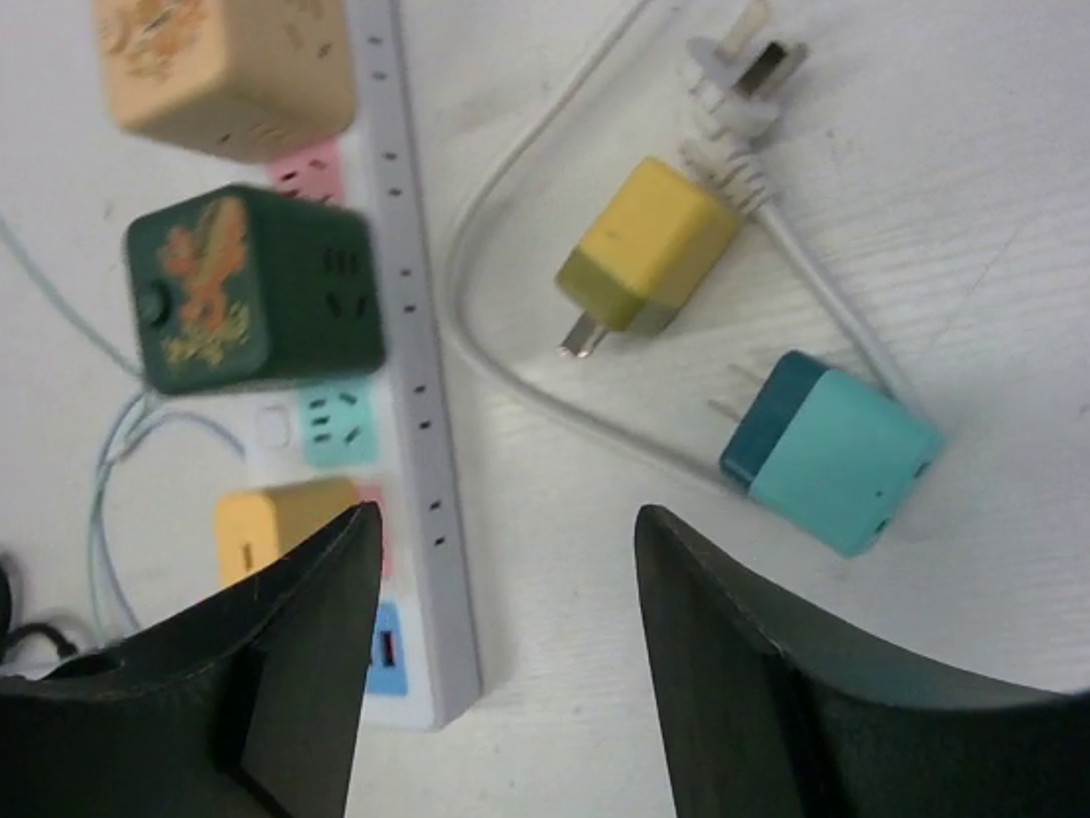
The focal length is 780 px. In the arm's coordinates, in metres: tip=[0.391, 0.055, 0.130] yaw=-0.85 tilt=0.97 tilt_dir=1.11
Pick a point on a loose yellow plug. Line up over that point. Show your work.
Loose yellow plug: at (647, 245)
Where the gripper would land: (681, 482)
Error right in the image ≈ 0.002 m
Error up in the image ≈ 0.067 m
Image right, in the arm's axes = (cos(yaw), sin(yaw)) = (cos(-0.85), sin(-0.85)) = (0.660, -0.751)
Image up, in the arm's axes = (-sin(yaw), cos(yaw)) = (0.751, 0.660)
Move = error right × image right + error up × image up = 0.002 × (0.660, -0.751) + 0.067 × (0.751, 0.660) = (0.052, 0.043) m
Goal = tip + move = (0.391, 0.055) + (0.052, 0.043) = (0.443, 0.098) m
Length of the move = √(0.052² + 0.043²) = 0.067 m
Lined up before moving (within 0.02 m)? 0.067 ≥ 0.02, so no
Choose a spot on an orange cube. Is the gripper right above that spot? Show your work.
Orange cube: at (219, 34)
Where the gripper would land: (681, 482)
Error right in the image ≈ -0.100 m
Error up in the image ≈ 0.126 m
Image right, in the arm's axes = (cos(yaw), sin(yaw)) = (cos(-0.85), sin(-0.85)) = (0.660, -0.751)
Image up, in the arm's axes = (-sin(yaw), cos(yaw)) = (0.751, 0.660)
Move = error right × image right + error up × image up = -0.100 × (0.660, -0.751) + 0.126 × (0.751, 0.660) = (0.029, 0.158) m
Goal = tip + move = (0.391, 0.055) + (0.029, 0.158) = (0.420, 0.213) m
Length of the move = √(0.029² + 0.158²) = 0.161 m
Lined up (within 0.02 m)? 0.161 ≥ 0.02, so no
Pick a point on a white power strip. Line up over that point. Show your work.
White power strip: at (412, 340)
Where the gripper would land: (681, 482)
Error right in the image ≈ -0.090 m
Error up in the image ≈ 0.049 m
Image right, in the arm's axes = (cos(yaw), sin(yaw)) = (cos(-0.85), sin(-0.85)) = (0.660, -0.751)
Image up, in the arm's axes = (-sin(yaw), cos(yaw)) = (0.751, 0.660)
Move = error right × image right + error up × image up = -0.090 × (0.660, -0.751) + 0.049 × (0.751, 0.660) = (-0.023, 0.100) m
Goal = tip + move = (0.391, 0.055) + (-0.023, 0.100) = (0.368, 0.155) m
Length of the move = √((-0.023)² + 0.100²) = 0.103 m
Lined up before moving (within 0.02 m)? 0.103 ≥ 0.02, so no
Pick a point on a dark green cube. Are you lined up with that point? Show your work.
Dark green cube: at (253, 290)
Where the gripper would land: (681, 482)
Error right in the image ≈ -0.092 m
Error up in the image ≈ 0.056 m
Image right, in the arm's axes = (cos(yaw), sin(yaw)) = (cos(-0.85), sin(-0.85)) = (0.660, -0.751)
Image up, in the arm's axes = (-sin(yaw), cos(yaw)) = (0.751, 0.660)
Move = error right × image right + error up × image up = -0.092 × (0.660, -0.751) + 0.056 × (0.751, 0.660) = (-0.019, 0.106) m
Goal = tip + move = (0.391, 0.055) + (-0.019, 0.106) = (0.372, 0.161) m
Length of the move = √((-0.019)² + 0.106²) = 0.108 m
Lined up (within 0.02 m)? 0.108 ≥ 0.02, so no
